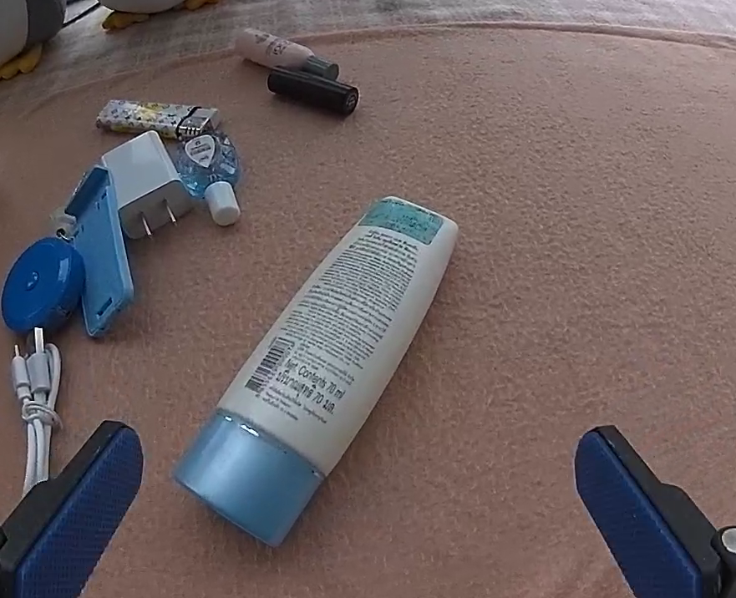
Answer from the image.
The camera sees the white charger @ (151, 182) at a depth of 0.220 m.
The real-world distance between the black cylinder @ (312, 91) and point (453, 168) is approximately 0.085 m.
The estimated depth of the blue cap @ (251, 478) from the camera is 0.149 m.
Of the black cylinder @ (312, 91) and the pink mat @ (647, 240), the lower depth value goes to the pink mat.
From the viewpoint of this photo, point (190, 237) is 0.229 m away.
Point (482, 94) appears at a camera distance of 0.270 m.
